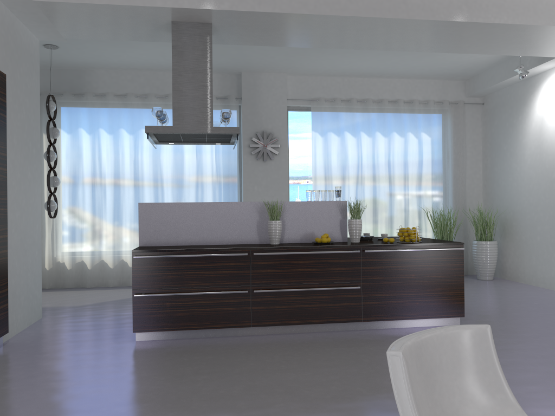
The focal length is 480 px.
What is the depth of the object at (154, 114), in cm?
515.7
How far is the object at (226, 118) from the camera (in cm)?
530.5
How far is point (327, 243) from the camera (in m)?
4.955
